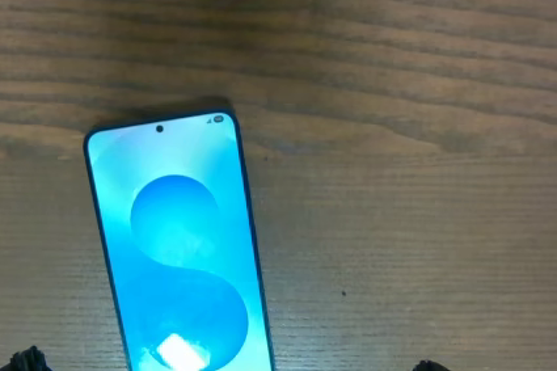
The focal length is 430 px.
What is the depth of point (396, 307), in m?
0.228
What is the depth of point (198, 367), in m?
0.219
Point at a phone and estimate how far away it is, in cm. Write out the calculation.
Pixel: (165, 164)
Edges: (110, 282), (257, 259)
Size in the image = sqrt((257 - 110)^2 + (282 - 259)^2) = 149 px
Actual size ≈ 7.3 cm
Distance = focal length * actual size / size in the image = 430 * 7.3 / 149 = 21.1 cm
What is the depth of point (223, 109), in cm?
20.2
